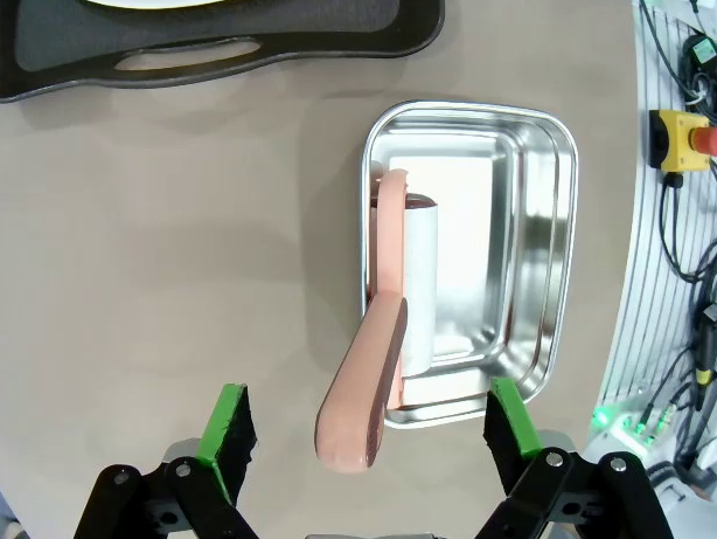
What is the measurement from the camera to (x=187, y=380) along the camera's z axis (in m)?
0.27

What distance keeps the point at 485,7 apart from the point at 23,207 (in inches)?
12.96

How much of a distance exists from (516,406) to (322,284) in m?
0.17

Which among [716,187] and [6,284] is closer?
[6,284]

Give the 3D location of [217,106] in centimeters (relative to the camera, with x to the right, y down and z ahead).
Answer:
(-8.2, -9.4, 22.5)

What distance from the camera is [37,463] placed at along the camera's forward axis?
26.2 cm

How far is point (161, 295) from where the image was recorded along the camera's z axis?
0.25 m

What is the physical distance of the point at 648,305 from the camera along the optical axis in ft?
1.72

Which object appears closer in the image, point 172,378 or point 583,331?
point 172,378

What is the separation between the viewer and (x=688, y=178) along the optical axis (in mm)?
479

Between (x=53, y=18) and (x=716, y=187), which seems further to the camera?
(x=716, y=187)

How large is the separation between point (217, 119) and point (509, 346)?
0.25 metres

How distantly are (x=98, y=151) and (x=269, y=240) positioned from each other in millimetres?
122

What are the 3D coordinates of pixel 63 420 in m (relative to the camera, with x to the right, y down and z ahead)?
(-0.228, 0.115, 0.257)

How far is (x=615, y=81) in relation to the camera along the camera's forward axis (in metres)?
0.27

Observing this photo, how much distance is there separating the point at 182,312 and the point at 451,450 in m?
0.24

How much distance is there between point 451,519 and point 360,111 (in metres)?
0.37

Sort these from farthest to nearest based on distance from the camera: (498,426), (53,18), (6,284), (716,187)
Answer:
(716,187) → (6,284) → (53,18) → (498,426)

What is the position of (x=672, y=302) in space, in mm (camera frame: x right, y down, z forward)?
(491, 50, 536)

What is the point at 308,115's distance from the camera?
237 millimetres

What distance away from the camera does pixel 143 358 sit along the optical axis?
0.844 feet

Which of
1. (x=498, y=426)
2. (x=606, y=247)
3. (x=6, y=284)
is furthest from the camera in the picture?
(x=606, y=247)

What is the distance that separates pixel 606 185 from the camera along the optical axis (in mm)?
290
